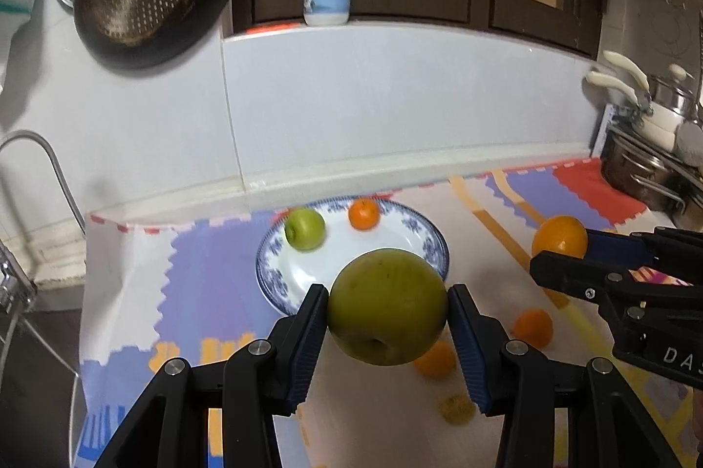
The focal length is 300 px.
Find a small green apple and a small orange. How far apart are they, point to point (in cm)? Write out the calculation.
Small green apple: pixel (305, 228), depth ≈ 32.7 cm
Small orange: pixel (364, 213), depth ≈ 37.0 cm
Difference across the image ≈ 6.5 cm
Depth difference = 37.0 - 32.7 = 4.3 cm
Straight-line distance = sqrt(difference across the image^2 + depth difference^2) = sqrt(6.5^2 + 4.3^2) = 7.8 cm
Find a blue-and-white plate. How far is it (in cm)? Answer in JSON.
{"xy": [434, 247], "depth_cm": 34.9}
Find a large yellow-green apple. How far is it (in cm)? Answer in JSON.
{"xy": [388, 305], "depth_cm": 10.0}
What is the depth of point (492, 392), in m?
0.066
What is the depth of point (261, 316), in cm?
27.0
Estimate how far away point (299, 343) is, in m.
0.084
